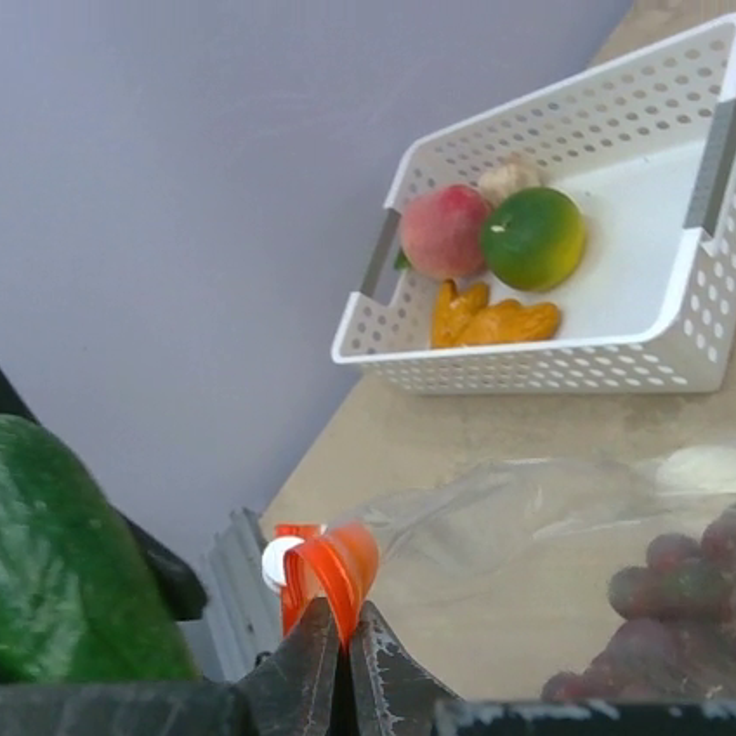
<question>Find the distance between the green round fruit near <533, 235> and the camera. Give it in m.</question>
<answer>Depth: 0.527 m.</answer>
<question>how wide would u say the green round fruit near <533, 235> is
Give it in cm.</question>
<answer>7.2 cm</answer>
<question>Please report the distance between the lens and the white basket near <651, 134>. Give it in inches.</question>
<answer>Roughly 20.6 in.</answer>
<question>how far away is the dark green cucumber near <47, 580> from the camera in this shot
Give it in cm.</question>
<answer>Approximately 16.8 cm.</answer>
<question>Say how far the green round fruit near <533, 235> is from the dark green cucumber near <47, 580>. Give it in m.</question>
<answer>It's about 0.441 m.</answer>
